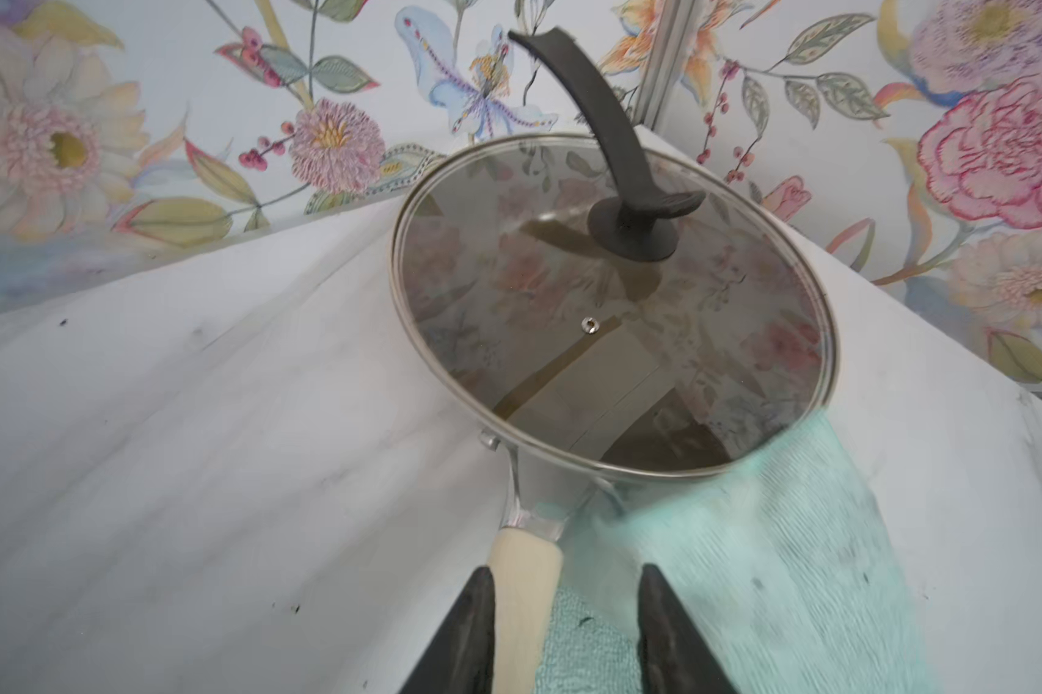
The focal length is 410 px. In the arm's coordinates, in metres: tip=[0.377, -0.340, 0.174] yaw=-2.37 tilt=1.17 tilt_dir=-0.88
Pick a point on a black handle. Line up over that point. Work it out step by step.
Black handle: at (629, 224)
Going straight down, the gripper lands at: (534, 634)
Offset right in the image ≈ 0.043 m
Offset up in the image ≈ 0.199 m
Image right, in the arm's axes = (cos(yaw), sin(yaw)) = (cos(-2.37), sin(-2.37)) = (-0.717, -0.697)
Image up, in the arm's axes = (-sin(yaw), cos(yaw)) = (0.697, -0.717)
Move = offset right × image right + offset up × image up = 0.043 × (-0.717, -0.697) + 0.199 × (0.697, -0.717) = (0.108, -0.173) m
Target = tip + move = (0.377, -0.340) + (0.108, -0.173) = (0.485, -0.513) m
Distance to move = √(0.108² + (-0.173)²) = 0.204 m
Lined up already (within 0.02 m)? 0.204 ≥ 0.02, so no
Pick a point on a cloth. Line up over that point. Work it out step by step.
Cloth: at (767, 545)
Going straight down, the gripper lands at: (534, 634)
Offset right in the image ≈ 0.084 m
Offset up in the image ≈ 0.027 m
Image right, in the arm's axes = (cos(yaw), sin(yaw)) = (cos(-2.37), sin(-2.37)) = (-0.717, -0.697)
Image up, in the arm's axes = (-sin(yaw), cos(yaw)) = (0.697, -0.717)
Move = offset right × image right + offset up × image up = 0.084 × (-0.717, -0.697) + 0.027 × (0.697, -0.717) = (-0.041, -0.078) m
Target = tip + move = (0.377, -0.340) + (-0.041, -0.078) = (0.336, -0.418) m
Distance to move = √((-0.041)² + (-0.078)²) = 0.088 m
Lined up already (within 0.02 m)? 0.088 ≥ 0.02, so no
